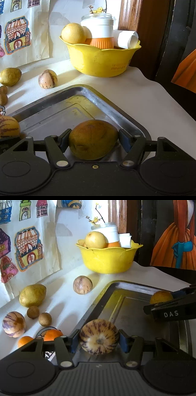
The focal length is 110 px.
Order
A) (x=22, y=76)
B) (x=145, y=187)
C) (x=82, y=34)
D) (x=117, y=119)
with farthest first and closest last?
(x=22, y=76), (x=82, y=34), (x=117, y=119), (x=145, y=187)

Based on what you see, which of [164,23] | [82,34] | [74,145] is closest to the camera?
[74,145]

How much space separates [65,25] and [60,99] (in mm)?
251

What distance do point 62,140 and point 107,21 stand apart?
0.848ft

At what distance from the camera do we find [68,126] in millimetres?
183

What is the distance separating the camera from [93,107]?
0.22m

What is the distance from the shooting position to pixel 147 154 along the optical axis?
0.447 ft

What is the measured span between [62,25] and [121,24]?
19.2 cm

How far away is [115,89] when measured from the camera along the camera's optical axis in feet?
0.88

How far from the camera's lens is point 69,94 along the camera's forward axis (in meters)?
0.24

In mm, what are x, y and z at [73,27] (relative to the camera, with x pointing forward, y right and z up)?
(201, -50, 151)

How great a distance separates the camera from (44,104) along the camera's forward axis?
20.7cm

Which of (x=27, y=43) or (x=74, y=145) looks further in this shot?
(x=27, y=43)

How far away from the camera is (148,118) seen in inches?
8.27

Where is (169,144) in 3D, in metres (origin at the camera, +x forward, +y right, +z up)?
(0.070, 0.057, -0.036)

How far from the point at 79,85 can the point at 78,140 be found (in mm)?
164

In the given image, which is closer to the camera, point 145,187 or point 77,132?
point 145,187

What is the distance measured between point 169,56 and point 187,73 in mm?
147

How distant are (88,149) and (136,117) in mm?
137

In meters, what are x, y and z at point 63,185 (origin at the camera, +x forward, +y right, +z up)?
(0.037, -0.015, -0.039)

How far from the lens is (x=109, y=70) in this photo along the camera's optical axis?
26.5 cm

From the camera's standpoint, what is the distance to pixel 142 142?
8.0 cm

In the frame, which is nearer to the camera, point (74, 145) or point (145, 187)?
point (145, 187)
